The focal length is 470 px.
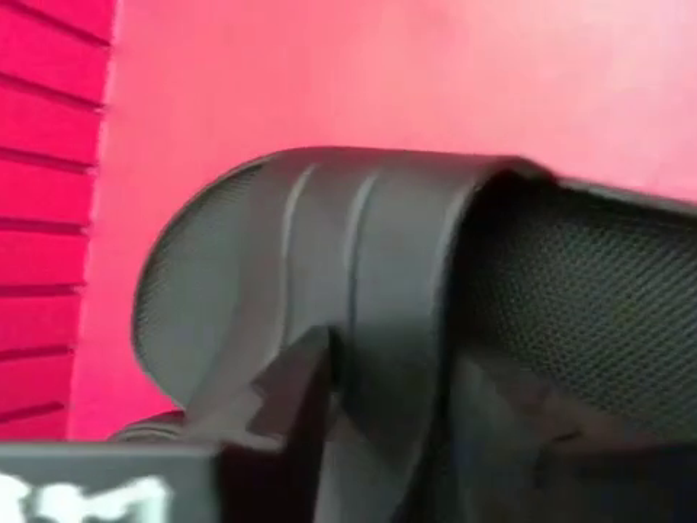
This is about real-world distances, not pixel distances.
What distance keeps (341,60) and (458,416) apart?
0.11 m

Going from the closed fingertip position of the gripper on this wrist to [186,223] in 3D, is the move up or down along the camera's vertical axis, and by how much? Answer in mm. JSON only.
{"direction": "up", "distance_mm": 30}

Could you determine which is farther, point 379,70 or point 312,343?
point 379,70

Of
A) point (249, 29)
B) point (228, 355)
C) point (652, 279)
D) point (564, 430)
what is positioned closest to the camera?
point (564, 430)

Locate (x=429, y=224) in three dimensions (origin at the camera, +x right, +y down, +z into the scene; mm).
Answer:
(15, -7, 87)

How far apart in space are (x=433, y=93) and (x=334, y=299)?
0.07 metres

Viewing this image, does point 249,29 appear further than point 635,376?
Yes

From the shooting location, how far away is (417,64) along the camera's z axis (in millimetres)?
136

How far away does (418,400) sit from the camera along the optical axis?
88mm

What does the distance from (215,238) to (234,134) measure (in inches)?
2.41

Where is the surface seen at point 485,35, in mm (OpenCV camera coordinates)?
(37, -61, 126)

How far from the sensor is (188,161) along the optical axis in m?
0.18

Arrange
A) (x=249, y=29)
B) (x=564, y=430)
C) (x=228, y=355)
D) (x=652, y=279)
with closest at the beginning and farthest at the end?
(x=564, y=430), (x=652, y=279), (x=228, y=355), (x=249, y=29)

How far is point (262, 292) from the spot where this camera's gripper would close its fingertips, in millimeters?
31

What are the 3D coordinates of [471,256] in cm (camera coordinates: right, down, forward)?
(2.5, -0.1, 9.8)

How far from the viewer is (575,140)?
116 millimetres

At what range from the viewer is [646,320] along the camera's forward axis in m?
0.08

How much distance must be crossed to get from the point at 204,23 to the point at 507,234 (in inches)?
5.90

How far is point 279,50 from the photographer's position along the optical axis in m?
0.16

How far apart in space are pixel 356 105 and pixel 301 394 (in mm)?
103

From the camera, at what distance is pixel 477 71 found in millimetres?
128

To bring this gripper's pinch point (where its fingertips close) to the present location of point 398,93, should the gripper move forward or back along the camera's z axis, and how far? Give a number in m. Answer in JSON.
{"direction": "forward", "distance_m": 0.030}

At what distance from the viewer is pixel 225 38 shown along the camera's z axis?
174 millimetres

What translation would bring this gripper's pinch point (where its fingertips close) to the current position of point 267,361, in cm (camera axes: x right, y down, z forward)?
(-2.6, 0.4, -0.1)

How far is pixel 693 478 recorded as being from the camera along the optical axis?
0.04 meters

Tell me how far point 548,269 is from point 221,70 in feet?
0.46

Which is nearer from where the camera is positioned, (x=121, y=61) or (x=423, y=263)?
(x=423, y=263)
